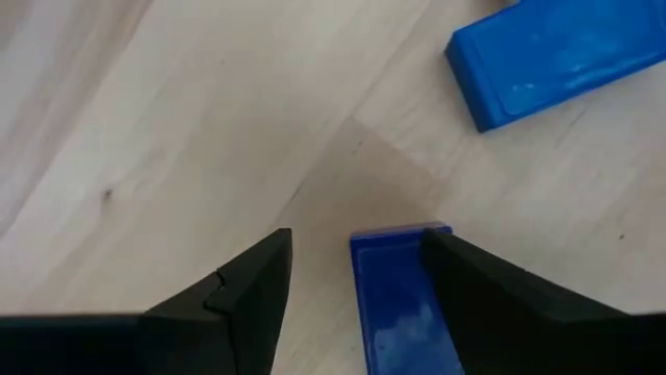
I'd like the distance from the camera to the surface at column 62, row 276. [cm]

around 14.0 centimeters

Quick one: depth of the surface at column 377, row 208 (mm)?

around 124 millimeters

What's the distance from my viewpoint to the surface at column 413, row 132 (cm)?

around 12.2 centimeters

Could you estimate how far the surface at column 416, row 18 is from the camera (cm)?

around 12.1 centimeters

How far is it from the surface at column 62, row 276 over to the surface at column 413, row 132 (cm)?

around 15.4 centimeters

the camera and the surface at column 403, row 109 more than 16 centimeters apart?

no

